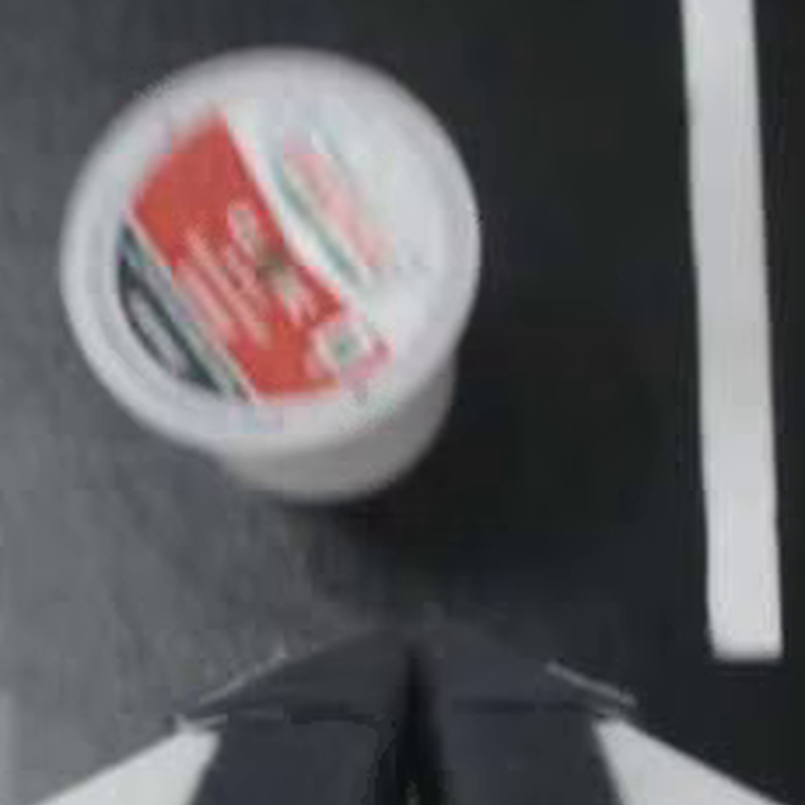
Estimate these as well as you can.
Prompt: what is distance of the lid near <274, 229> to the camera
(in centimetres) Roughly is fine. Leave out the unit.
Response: 27

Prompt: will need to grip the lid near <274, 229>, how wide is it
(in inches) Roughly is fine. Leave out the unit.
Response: 2

